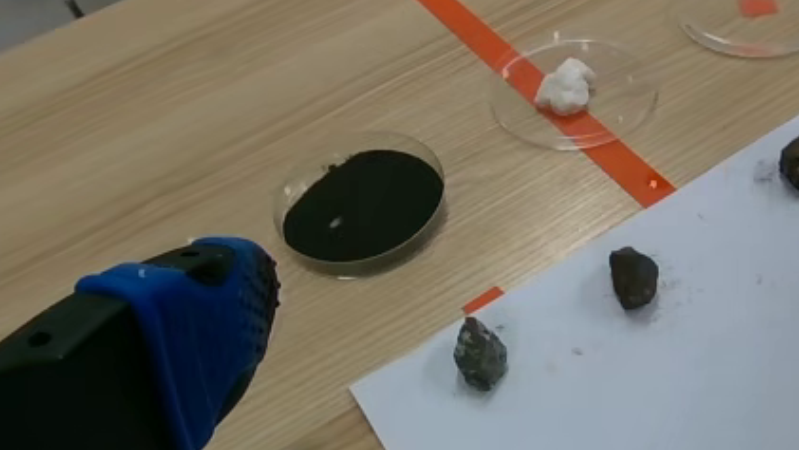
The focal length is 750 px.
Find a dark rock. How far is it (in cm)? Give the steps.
Pixel: (634, 274)
Opposite edges: (633, 249), (633, 308)
Span in pixels = 308 − 249 = 59 px
True span ≈ 2.5 cm
Depth = focal length × true span ÷ span in pixels = 750 × 2.5 ÷ 59 = 31.8 cm
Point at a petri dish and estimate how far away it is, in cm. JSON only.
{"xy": [748, 8], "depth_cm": 44.3}
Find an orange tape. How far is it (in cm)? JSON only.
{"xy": [617, 160], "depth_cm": 38.2}
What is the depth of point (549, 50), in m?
0.442
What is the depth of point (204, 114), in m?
0.444
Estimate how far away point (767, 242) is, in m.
0.340
